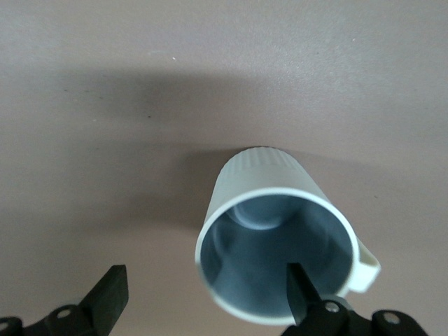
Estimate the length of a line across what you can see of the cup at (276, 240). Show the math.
Actual size: about 8.2 cm
Edges: (209, 291), (328, 202)
Size in the image = sqrt((328 - 209)^2 + (291 - 202)^2) = 149 px
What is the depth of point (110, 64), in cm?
20.2
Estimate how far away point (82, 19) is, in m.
0.193
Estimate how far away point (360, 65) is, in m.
0.193
